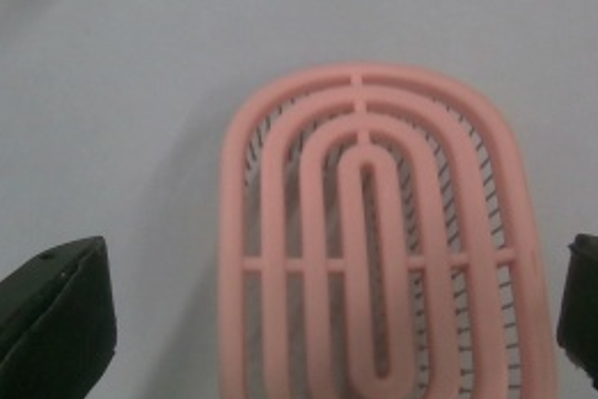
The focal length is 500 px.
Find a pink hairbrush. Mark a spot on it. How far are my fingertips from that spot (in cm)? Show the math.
Where the fingertips would meet: at (331, 253), depth ≈ 11.2 cm
Pink hairbrush: at (386, 345), depth ≈ 11.3 cm
Forward = object depth − fingertip depth = 11.3 − 11.2 = 0.1 cm
Right of the fingertips ≈ 1.3 cm
Down from the fingertips ≈ 2.1 cm
Straight-line distance = √(forward² + right² + down²) = √(0.1² + 1.3² + 2.1²) = 2.5 cm
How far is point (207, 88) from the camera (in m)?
0.164
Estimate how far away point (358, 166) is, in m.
0.125
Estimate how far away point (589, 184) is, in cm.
16.6
